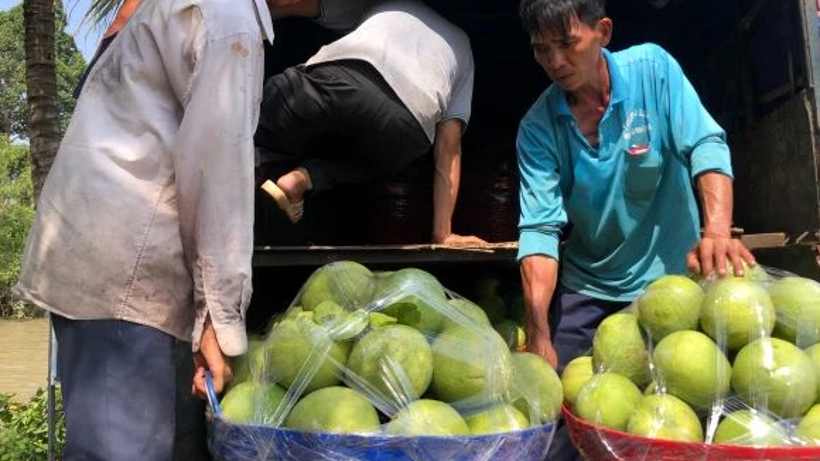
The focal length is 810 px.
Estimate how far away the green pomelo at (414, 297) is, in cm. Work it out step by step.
Edges: (374, 299), (446, 299)
Real size ≈ 19.9 cm
Size in the image = 446 - 374 = 72 px
Distance from the camera = focal length · real size / size in the image = 810 · 19.9 / 72 = 223.9 cm
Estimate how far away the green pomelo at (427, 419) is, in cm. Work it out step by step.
Edges: (384, 428), (469, 428)
Real size ≈ 19.6 cm
Size in the image = 469 - 384 = 85 px
Distance from the camera = focal length · real size / size in the image = 810 · 19.6 / 85 = 186.8 cm
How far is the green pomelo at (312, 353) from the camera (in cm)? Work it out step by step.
Edges: (264, 353), (348, 353)
Real size ≈ 21.6 cm
Size in the image = 348 - 264 = 84 px
Distance from the camera = focal length · real size / size in the image = 810 · 21.6 / 84 = 208.3 cm
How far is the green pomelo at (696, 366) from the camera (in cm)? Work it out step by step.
Edges: (666, 335), (718, 400)
Real size ≈ 20.5 cm
Size in the image = √((718 - 666)² + (400 - 335)²) = 83 px
Distance from the camera = focal length · real size / size in the image = 810 · 20.5 / 83 = 200.1 cm
